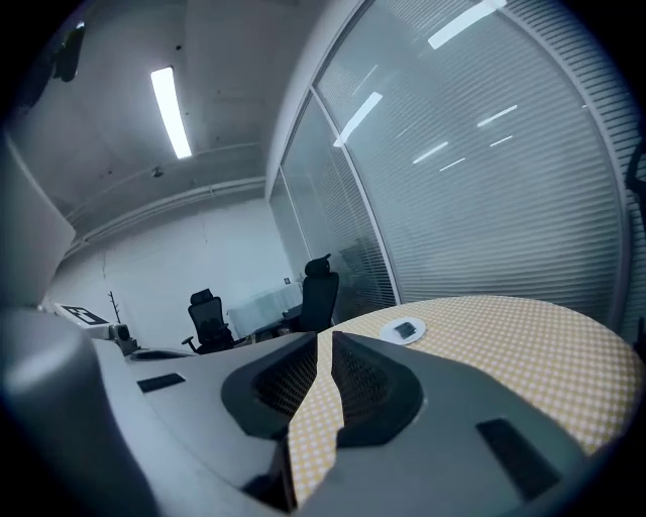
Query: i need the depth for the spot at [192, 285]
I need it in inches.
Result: It's about 84.2 inches away.
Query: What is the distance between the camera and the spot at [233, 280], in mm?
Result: Roughly 2414 millimetres.
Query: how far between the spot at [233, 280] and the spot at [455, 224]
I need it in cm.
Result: Approximately 289.8 centimetres.
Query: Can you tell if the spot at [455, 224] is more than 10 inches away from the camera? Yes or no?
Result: yes
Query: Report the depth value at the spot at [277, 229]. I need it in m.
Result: Around 2.782 metres.
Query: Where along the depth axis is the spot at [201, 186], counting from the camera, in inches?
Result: Roughly 90.9 inches.
